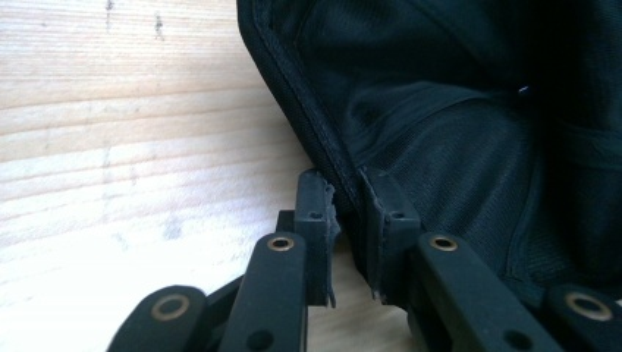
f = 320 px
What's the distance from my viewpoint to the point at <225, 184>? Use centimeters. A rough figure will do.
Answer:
12 cm
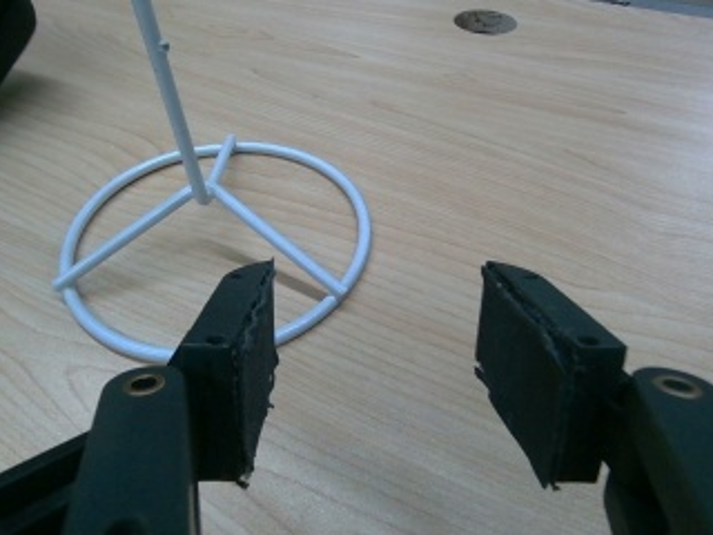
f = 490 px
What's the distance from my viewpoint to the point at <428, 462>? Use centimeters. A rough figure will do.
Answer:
15 cm
